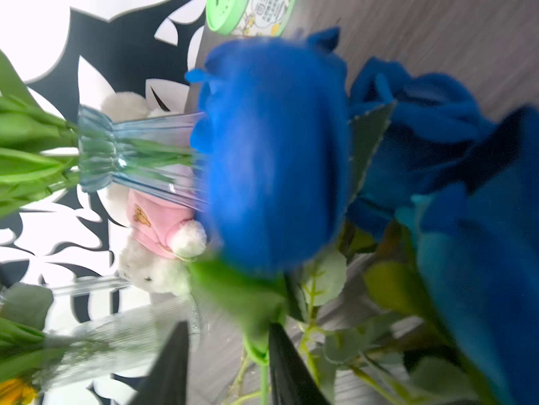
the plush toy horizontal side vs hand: Left.
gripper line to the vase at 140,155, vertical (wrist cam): Up by 0.042 m.
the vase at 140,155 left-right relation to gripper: Left.
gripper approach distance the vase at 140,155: 0.104 m.
